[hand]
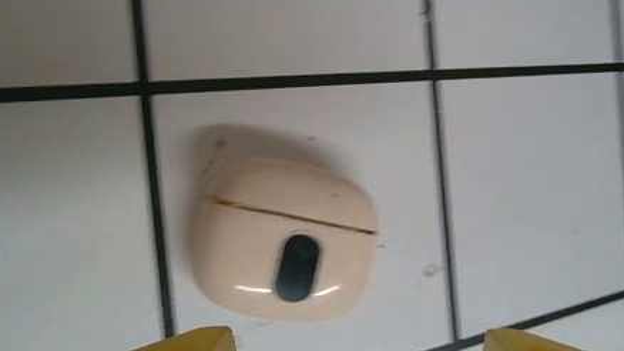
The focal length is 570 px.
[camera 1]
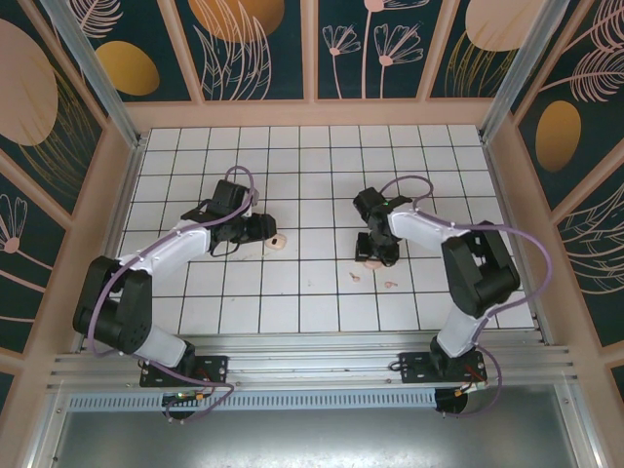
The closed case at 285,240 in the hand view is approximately 5.2 cm in width.
